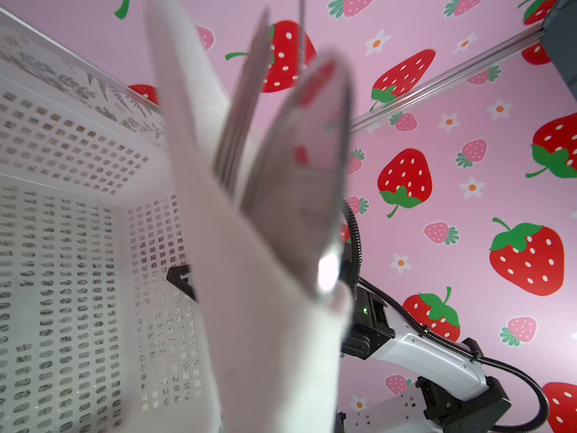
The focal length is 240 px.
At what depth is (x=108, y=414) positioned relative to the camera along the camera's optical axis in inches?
10.57

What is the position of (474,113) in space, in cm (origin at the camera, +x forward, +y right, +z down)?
(75.4, 57.9, -29.7)

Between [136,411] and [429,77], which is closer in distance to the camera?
[136,411]

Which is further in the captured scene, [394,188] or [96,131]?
[394,188]

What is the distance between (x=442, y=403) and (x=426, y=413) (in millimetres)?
36

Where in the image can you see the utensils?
(295, 168)

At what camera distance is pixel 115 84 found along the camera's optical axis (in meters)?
0.466

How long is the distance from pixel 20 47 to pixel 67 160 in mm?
182

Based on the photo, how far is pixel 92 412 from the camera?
25.7cm

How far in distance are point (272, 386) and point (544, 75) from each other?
1.057 m

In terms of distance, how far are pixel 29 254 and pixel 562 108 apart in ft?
3.799

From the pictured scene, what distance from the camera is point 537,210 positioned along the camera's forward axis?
0.665 metres

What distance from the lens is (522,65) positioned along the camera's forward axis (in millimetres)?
719

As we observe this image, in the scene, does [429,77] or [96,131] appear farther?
[429,77]

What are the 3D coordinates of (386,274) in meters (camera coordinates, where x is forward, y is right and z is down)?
(0.801, 0.332, 0.184)

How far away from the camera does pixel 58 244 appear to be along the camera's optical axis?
0.942ft

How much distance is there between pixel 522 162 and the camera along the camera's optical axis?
27.20 inches

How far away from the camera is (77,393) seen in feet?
0.829
